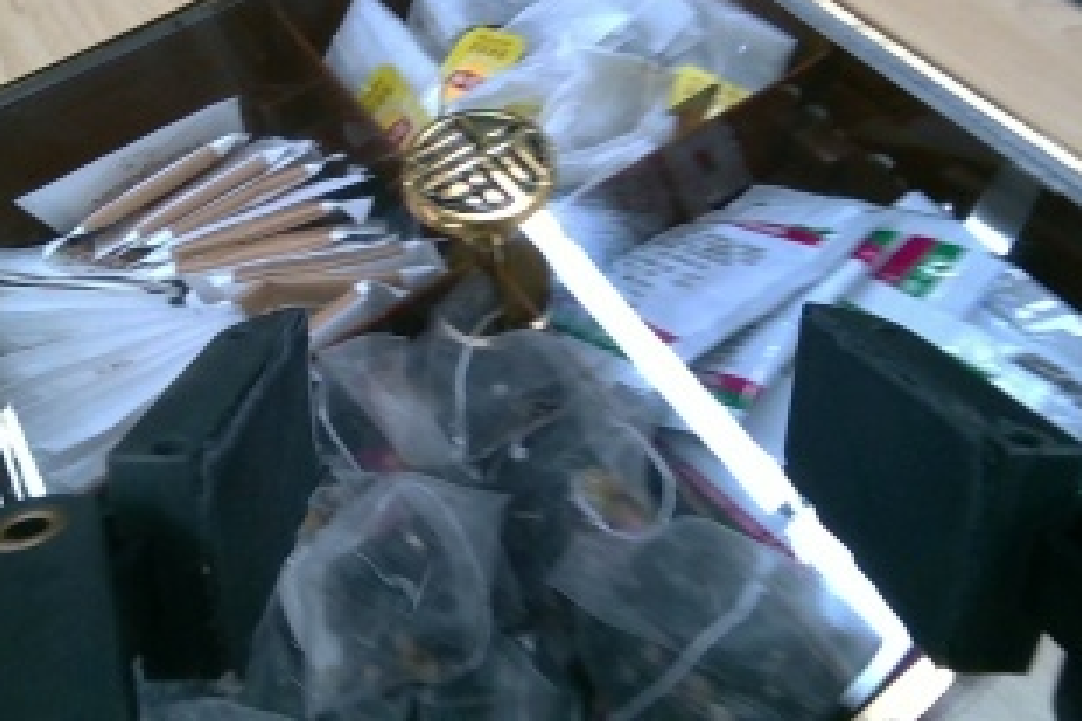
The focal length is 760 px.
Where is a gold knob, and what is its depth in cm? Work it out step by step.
Location: (477, 173)
Edges: (400, 178), (555, 178)
Apparent size = 555 - 400 = 155 px
Physical size ≈ 3.3 cm
Depth = focal length × physical size / apparent size = 760 × 3.3 / 155 = 16.2 cm
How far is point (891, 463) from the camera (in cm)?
7.9
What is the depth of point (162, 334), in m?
0.181
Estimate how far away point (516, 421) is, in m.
0.162
